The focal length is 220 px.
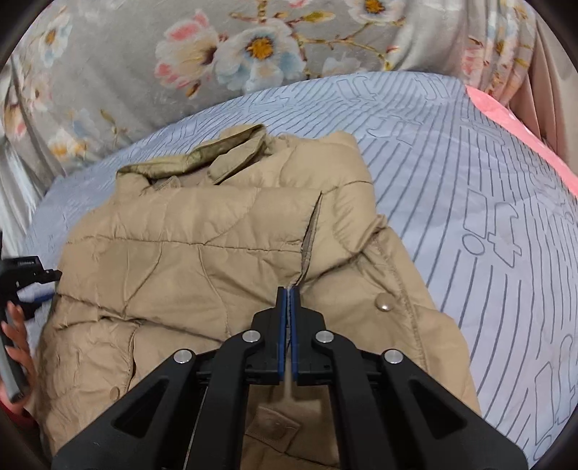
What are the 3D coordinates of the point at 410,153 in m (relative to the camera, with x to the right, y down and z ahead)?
(0.166, -0.109, 0.255)

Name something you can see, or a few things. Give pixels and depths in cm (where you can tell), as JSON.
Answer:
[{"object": "tan quilted jacket", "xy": [202, 249], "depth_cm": 15.4}, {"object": "grey floral curtain", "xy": [252, 47], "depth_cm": 37.8}, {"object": "striped light-blue bedsheet", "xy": [487, 216]}, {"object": "folded sleeve", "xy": [310, 231], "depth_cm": 14.9}]

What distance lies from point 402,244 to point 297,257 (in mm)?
82

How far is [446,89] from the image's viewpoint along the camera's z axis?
1.208 ft

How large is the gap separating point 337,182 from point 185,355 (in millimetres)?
163

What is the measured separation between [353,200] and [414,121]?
11.55 inches

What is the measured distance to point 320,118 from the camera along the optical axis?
0.368m

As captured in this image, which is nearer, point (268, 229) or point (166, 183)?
point (268, 229)

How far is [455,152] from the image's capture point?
0.797ft

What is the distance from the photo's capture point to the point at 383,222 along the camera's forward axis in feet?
0.541

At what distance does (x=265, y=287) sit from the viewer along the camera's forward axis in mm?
137

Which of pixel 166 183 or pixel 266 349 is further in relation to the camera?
pixel 166 183

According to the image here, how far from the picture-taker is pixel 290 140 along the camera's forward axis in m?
0.272

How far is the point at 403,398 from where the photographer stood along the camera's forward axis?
0.044 metres

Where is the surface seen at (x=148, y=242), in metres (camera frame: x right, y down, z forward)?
(-0.120, 0.007, 0.162)

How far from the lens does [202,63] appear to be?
15.02 inches

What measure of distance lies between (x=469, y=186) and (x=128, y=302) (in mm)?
364
